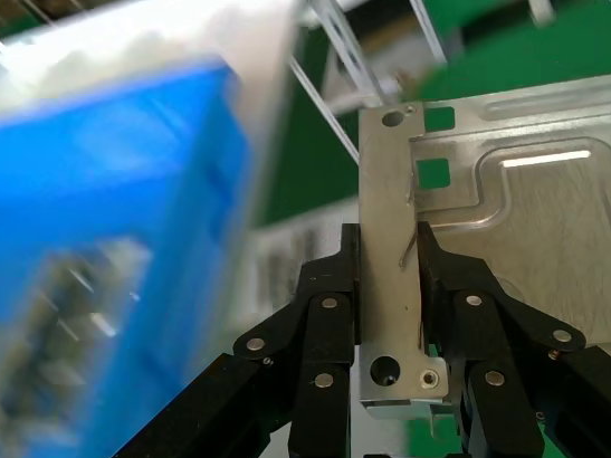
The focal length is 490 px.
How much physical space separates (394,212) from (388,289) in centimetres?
2.9

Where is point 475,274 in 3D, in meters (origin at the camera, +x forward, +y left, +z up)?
(0.128, -0.046, -0.012)

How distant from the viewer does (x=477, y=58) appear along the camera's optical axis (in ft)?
2.35

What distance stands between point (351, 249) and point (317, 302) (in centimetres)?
3.1

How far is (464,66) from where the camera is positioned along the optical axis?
2.368 ft

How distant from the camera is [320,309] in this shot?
121 millimetres

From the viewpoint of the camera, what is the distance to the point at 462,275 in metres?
0.13

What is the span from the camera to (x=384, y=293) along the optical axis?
14.7 cm

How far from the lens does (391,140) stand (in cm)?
18.0

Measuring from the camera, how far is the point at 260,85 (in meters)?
0.43

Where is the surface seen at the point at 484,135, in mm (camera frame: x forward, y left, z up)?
(194, -74, 39)

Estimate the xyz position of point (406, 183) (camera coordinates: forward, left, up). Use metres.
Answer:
(0.168, -0.035, 0.016)

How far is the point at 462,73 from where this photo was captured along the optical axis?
0.71m

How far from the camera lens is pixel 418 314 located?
0.14 m
